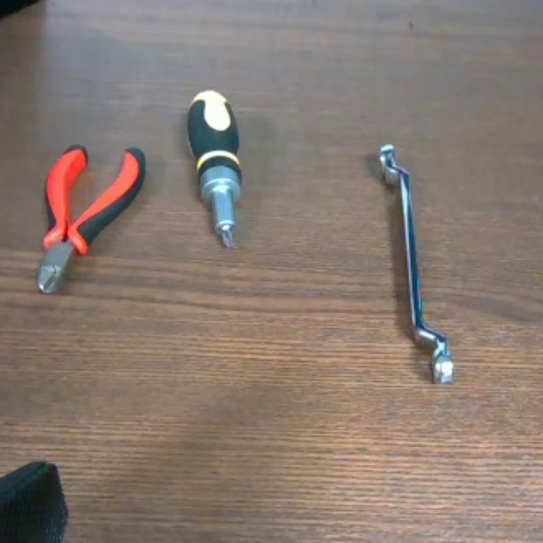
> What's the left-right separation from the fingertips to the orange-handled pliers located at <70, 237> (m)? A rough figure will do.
Roughly 0.13 m to the left for the orange-handled pliers located at <70, 237>.
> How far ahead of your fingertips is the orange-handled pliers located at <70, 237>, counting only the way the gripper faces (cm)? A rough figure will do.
19 cm.
